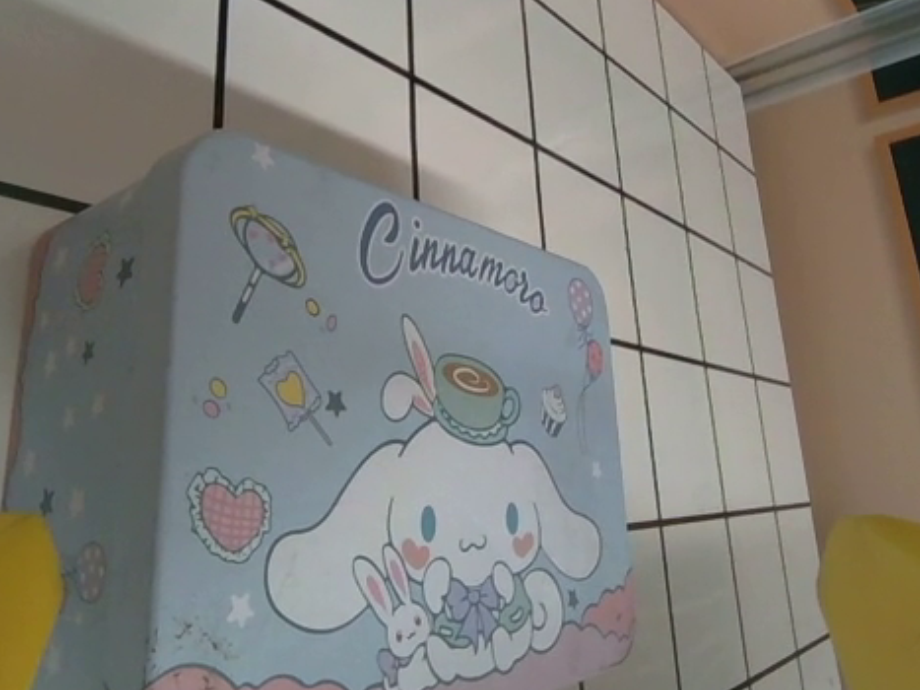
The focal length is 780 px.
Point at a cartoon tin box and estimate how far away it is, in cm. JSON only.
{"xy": [316, 448], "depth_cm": 16.6}
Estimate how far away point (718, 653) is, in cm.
46.0
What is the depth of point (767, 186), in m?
0.782
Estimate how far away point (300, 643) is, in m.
0.152
